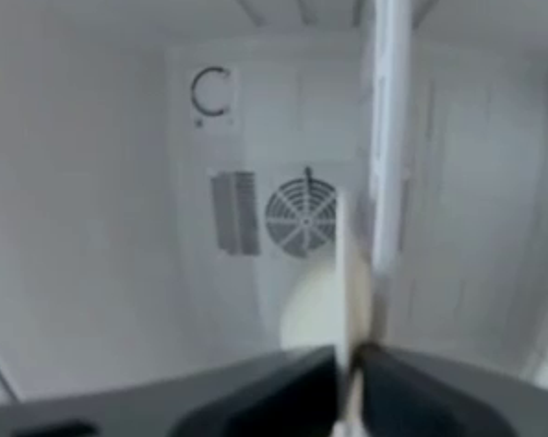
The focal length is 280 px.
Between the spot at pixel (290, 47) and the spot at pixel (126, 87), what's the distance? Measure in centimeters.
approximately 13.9 cm

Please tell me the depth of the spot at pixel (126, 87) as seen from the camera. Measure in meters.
approximately 0.207 m

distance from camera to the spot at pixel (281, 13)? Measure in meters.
approximately 0.177 m

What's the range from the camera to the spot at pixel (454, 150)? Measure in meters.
approximately 0.212 m

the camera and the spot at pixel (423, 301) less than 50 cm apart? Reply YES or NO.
YES

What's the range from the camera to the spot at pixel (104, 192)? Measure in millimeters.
approximately 199 mm

